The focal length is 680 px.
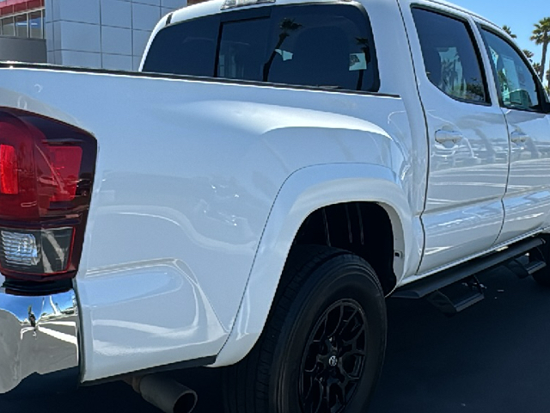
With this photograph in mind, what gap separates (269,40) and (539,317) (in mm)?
2932

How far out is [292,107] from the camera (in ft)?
8.40

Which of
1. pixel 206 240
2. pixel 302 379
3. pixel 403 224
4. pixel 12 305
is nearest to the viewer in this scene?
pixel 12 305

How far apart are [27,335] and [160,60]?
2.75 meters

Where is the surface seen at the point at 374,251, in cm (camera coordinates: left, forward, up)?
(-47, 335, -22)

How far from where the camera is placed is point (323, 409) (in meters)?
2.86

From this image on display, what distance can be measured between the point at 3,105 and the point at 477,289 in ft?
9.90

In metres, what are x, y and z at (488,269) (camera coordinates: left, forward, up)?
(-1.29, 4.36, -0.40)

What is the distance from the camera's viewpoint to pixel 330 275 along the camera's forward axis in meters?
2.66

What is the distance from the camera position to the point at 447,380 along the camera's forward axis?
3843 mm

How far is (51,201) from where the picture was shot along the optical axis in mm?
1769

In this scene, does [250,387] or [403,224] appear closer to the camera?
[250,387]

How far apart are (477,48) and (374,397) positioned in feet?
7.11

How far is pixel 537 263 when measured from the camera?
5.22 metres

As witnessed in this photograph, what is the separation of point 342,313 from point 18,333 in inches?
59.7

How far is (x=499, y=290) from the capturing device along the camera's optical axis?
19.2ft

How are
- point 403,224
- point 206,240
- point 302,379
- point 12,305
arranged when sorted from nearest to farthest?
point 12,305, point 206,240, point 302,379, point 403,224

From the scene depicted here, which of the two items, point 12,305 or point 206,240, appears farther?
point 206,240

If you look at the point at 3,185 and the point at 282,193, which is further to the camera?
the point at 282,193

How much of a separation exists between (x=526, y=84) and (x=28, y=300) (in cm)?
427

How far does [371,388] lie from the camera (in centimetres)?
308

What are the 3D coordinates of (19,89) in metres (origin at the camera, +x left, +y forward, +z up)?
(0.68, 1.75, 0.31)

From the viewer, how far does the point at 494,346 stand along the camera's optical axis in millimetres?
4455
